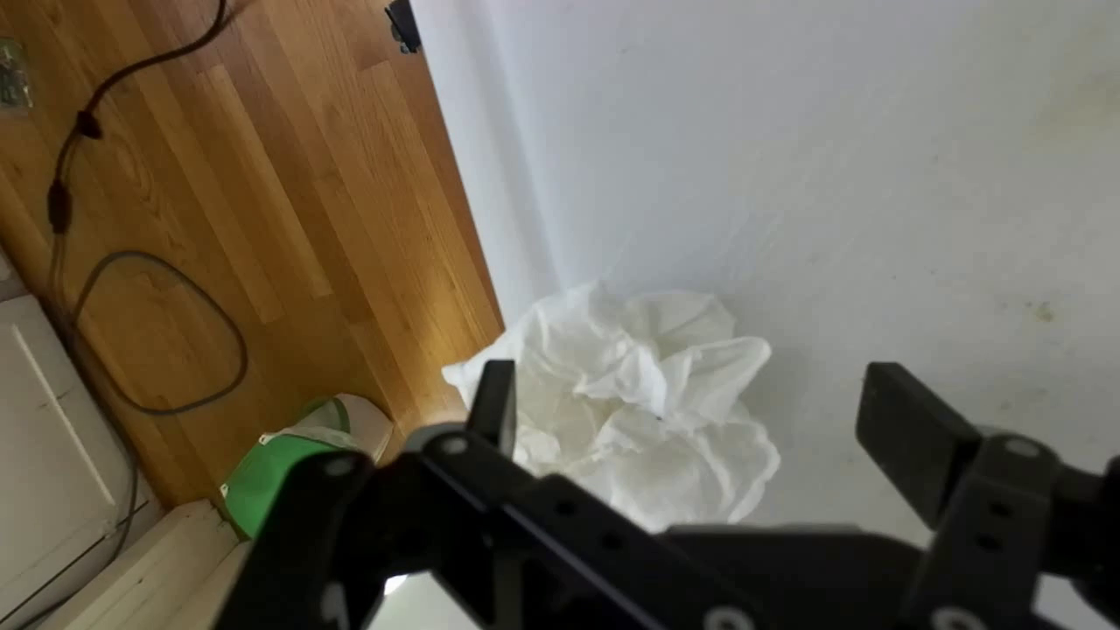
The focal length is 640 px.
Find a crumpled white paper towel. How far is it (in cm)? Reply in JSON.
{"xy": [645, 395], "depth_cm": 18.8}
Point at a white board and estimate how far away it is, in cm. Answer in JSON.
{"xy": [788, 175], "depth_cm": 18.5}
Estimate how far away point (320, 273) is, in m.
1.300
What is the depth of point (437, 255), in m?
1.265
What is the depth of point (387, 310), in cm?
131.2
